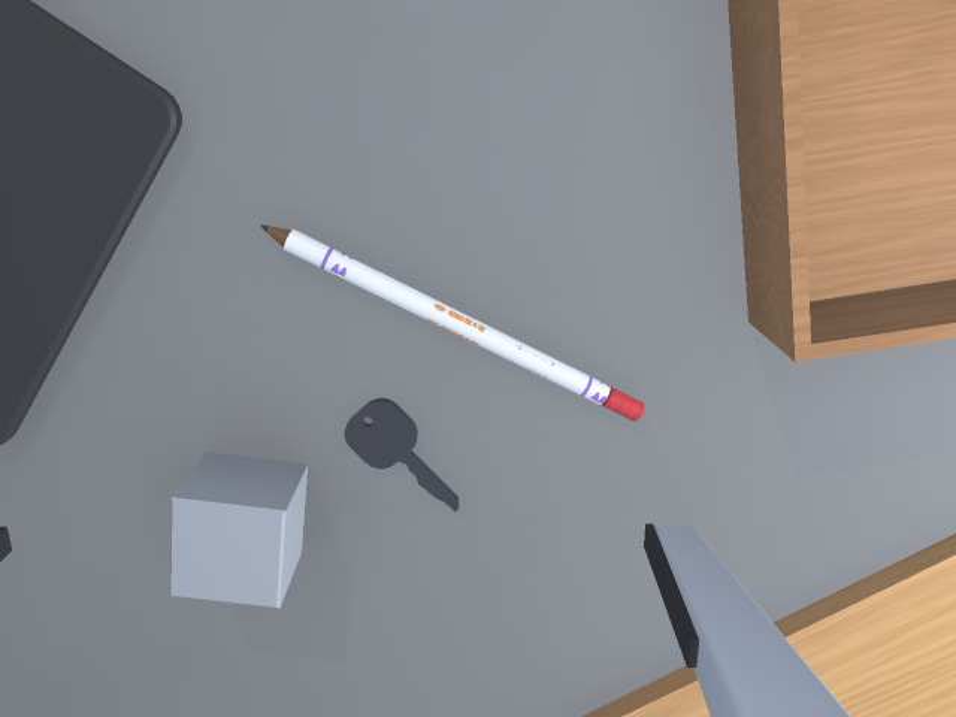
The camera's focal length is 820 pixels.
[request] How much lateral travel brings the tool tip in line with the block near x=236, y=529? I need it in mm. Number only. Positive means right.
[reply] -54
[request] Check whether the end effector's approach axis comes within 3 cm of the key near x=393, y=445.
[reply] No.
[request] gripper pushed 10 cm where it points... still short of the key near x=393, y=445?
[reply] Yes.
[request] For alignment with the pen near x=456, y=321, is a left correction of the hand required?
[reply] No.
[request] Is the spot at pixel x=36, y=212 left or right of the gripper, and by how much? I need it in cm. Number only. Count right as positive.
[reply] -12.0
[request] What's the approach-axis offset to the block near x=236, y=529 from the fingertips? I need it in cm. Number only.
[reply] 11.8
